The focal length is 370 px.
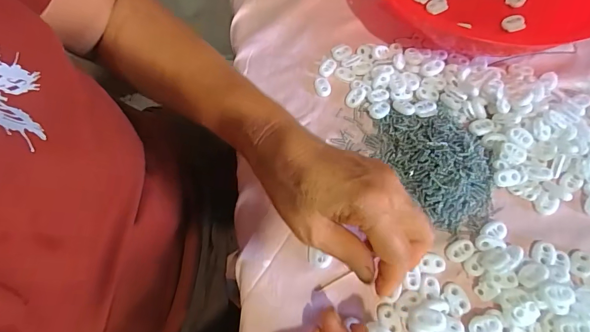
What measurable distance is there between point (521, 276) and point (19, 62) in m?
0.36

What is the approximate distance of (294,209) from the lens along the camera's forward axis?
24.6 centimetres

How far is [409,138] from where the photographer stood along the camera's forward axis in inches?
13.52

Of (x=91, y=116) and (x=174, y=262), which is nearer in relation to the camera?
(x=91, y=116)

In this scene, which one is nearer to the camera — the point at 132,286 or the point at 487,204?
the point at 132,286

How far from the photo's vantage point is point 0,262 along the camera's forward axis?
0.18m

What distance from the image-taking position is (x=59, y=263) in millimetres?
212

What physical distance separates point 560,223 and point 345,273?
18.6 cm

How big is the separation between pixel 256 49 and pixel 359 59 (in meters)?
0.11

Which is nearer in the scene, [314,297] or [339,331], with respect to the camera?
[339,331]

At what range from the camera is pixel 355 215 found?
23.5 centimetres

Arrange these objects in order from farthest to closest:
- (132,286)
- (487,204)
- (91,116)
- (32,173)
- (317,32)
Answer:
(317,32) → (487,204) → (132,286) → (91,116) → (32,173)

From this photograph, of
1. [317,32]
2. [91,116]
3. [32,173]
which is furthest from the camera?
[317,32]

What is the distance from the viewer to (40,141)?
0.19 meters

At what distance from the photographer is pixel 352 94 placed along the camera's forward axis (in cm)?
37.1

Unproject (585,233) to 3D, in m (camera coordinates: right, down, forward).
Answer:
(0.237, 0.055, 0.320)

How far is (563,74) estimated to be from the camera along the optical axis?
385 mm

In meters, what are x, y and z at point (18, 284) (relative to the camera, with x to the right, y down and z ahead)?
(-0.149, 0.064, 0.191)

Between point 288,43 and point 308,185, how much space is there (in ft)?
0.74

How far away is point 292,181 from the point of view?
24.4 centimetres

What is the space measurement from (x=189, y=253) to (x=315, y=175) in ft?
0.62

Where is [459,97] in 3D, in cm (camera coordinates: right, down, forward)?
(15.6, -6.5, 36.0)

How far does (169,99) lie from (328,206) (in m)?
0.16
